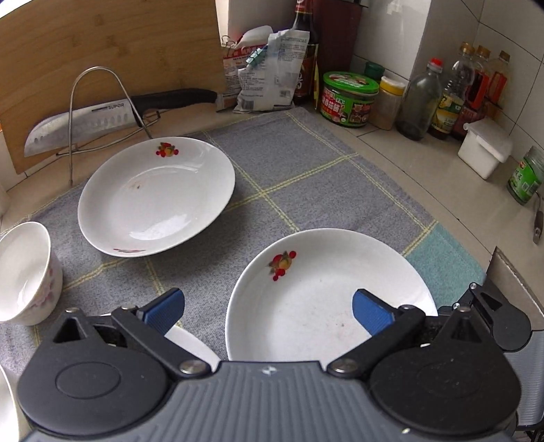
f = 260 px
Q1. What depth does the camera see point (91, 298) at, in m?
A1. About 0.196m from the camera.

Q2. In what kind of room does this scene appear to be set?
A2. Kitchen

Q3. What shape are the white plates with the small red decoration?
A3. Oval, with rounded edges

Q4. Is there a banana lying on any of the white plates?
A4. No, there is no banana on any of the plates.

